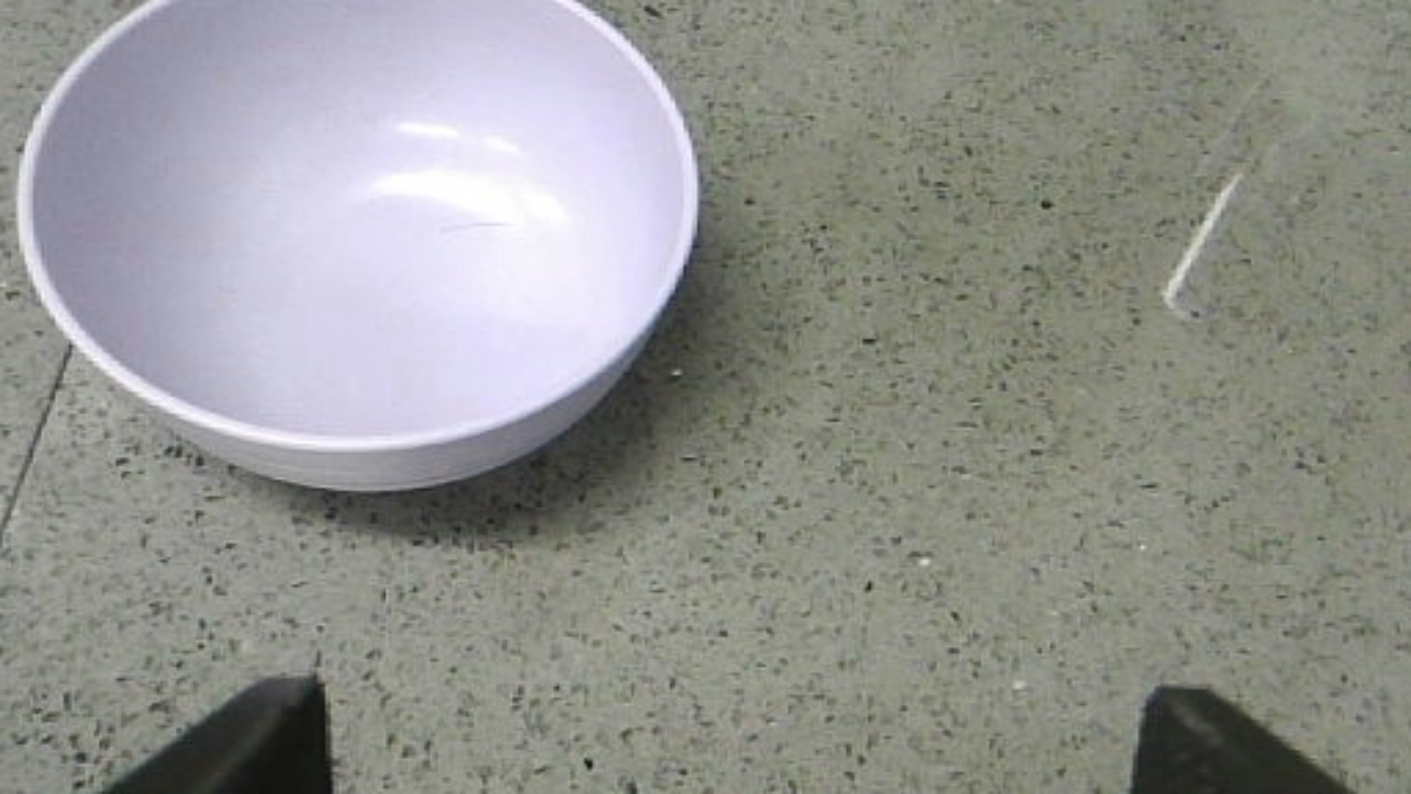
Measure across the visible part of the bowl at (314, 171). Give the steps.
Physical size ≈ 13.3 cm
Edge pixels: (113, 28), (613, 385)
Size in the image = √((613 − 113)² + (385 − 28)²) = 614 px
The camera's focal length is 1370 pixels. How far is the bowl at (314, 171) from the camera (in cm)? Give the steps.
Distance from the camera = focal length × physical size ÷ size in the image = 1370 × 13.3 ÷ 614 = 29.7 cm
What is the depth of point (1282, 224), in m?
0.385
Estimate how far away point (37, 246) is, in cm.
25.9
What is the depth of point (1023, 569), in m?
0.316
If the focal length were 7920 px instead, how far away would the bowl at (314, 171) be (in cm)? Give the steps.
Distance from the camera = focal length × physical size ÷ size in the image = 7920 × 13.3 ÷ 614 = 171.6 cm
